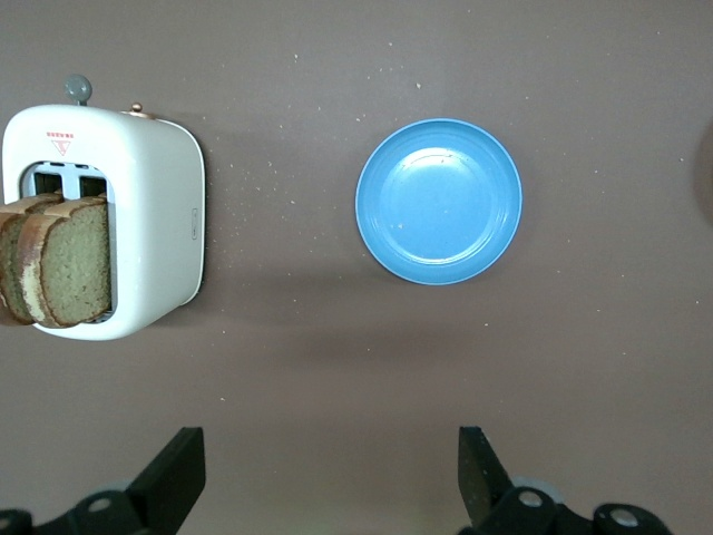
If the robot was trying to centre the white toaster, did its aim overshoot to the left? No
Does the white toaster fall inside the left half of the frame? Yes
